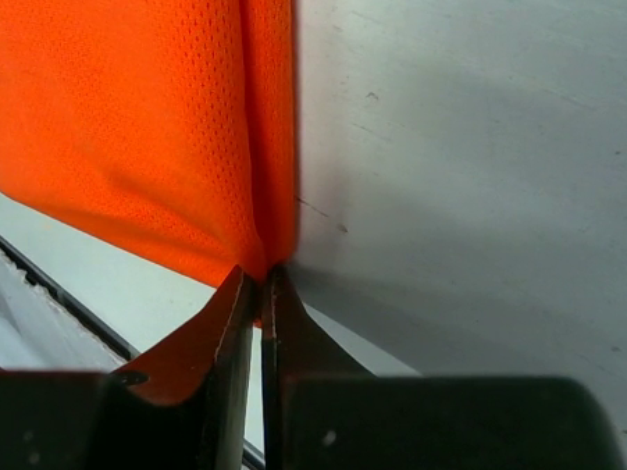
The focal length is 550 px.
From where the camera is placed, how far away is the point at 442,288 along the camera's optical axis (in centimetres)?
11.3

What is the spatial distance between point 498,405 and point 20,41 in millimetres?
144

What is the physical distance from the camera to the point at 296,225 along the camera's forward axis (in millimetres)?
132

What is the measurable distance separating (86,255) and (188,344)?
17.0 cm

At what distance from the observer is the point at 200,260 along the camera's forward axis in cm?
15.3

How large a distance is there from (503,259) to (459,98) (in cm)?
3.1

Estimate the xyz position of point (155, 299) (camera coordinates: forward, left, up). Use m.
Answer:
(0.218, 0.064, -0.026)

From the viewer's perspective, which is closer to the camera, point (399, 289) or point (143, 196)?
point (399, 289)

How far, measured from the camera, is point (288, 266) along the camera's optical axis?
14.4cm

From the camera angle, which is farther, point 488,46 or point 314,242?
point 314,242

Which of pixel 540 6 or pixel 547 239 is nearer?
pixel 540 6

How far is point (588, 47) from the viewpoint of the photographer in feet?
0.23

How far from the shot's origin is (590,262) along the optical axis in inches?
3.52

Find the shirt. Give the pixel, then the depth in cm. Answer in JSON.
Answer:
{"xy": [89, 56], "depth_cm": 12.1}

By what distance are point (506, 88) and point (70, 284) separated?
0.26 meters

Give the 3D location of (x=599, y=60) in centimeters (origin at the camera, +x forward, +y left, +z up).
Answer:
(7.1, -3.7, 2.3)

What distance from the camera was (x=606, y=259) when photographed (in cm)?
8.7

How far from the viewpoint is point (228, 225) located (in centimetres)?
12.5
